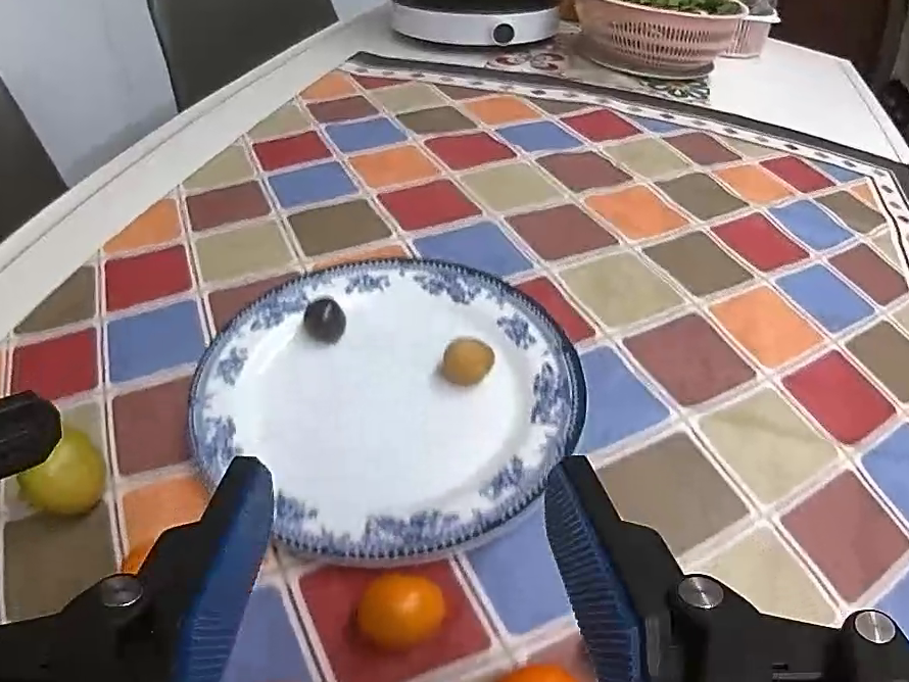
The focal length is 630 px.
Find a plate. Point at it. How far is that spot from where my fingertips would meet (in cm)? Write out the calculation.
Where the fingertips would meet: pixel (414, 475), depth ~ 12.9 cm
Plate: pixel (390, 461), depth ~ 31.0 cm
Forward = object depth - fingertip depth = 31.0 - 12.9 = 18.1 cm
Right of the fingertips ~ -1.0 cm
Down from the fingertips ~ 4.4 cm
Total distance = sqrt(forward**2 + right**2 + down**2) = sqrt(18.1**2 + (-1.0)**2 + 4.4**2) = 18.7 cm
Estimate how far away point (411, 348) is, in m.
0.37
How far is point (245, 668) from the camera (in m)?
0.23
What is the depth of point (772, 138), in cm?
60.3
